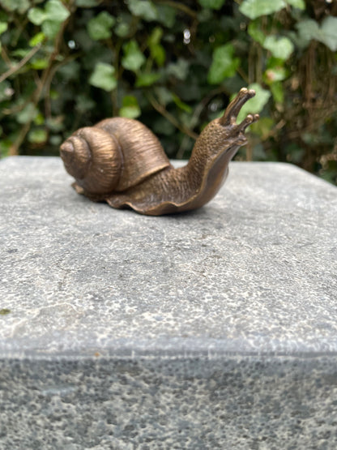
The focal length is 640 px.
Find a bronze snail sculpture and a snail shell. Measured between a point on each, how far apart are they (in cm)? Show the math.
Bronze snail sculpture: pixel (147, 166), depth ≈ 42.3 cm
Snail shell: pixel (113, 156), depth ≈ 42.3 cm
Difference in the image plane ≈ 2.4 cm
Depth difference = 42.3 - 42.3 = 0.0 cm
Straight-line distance = sqrt(difference in the image plane^2 + depth difference^2) = sqrt(2.4^2 + 0.0^2) = 2.4 cm
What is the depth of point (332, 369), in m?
0.290
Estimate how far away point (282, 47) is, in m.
0.563
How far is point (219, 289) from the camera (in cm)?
32.7
